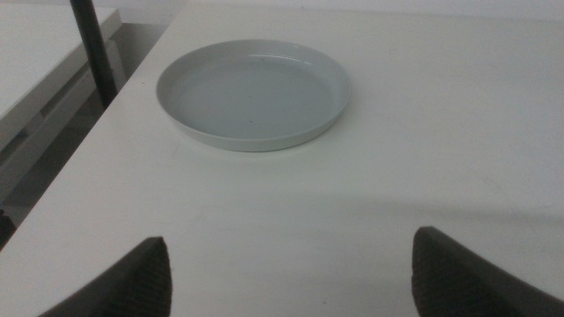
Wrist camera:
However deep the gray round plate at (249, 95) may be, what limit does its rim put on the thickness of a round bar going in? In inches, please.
7.0 inches
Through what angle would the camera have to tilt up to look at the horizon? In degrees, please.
40°
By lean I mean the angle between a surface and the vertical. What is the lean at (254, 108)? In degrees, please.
89°
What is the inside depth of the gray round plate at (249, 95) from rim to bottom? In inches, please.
0.7 inches
